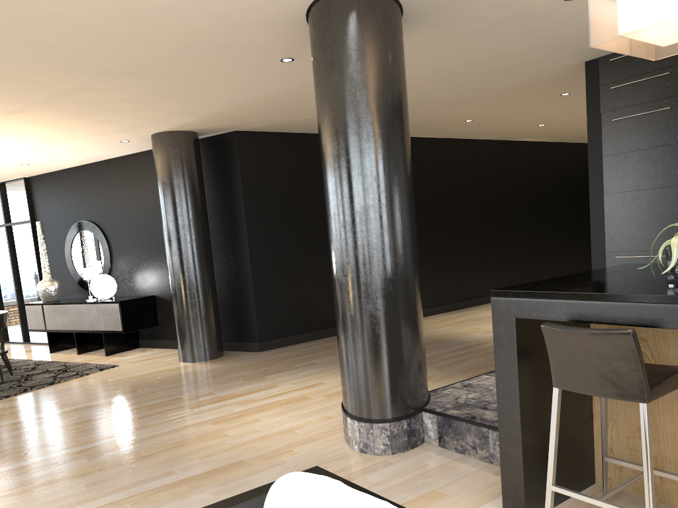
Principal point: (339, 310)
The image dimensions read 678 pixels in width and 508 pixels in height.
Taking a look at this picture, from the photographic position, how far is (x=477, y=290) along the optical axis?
32.1 feet

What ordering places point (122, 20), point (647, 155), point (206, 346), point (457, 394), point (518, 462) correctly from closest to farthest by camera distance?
point (518, 462), point (122, 20), point (457, 394), point (647, 155), point (206, 346)

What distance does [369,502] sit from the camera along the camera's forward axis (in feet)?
4.09

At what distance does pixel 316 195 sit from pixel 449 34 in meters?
3.75

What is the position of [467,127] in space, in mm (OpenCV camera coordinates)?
(1832, -2614, 8356)

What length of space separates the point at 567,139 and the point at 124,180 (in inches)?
306

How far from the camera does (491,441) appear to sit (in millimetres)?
3316

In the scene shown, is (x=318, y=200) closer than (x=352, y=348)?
No

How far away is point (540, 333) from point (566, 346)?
0.41 metres

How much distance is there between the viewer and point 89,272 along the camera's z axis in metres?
8.46

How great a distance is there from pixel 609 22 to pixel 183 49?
2824 millimetres

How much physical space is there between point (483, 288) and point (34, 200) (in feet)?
24.4

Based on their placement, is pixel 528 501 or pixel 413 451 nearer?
pixel 528 501

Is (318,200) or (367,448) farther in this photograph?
(318,200)

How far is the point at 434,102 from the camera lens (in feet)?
21.2

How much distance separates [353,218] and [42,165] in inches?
266

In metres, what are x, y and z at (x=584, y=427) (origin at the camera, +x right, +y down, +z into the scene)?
(1.22, 0.58, 2.90)

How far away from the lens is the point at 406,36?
4175 mm

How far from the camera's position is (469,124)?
26.7ft

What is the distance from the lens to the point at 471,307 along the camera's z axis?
9.67 m

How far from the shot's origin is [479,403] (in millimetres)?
3750

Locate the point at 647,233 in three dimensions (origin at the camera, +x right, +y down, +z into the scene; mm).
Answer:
(2674, -661, 5070)

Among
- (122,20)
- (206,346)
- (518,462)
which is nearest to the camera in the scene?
(518,462)
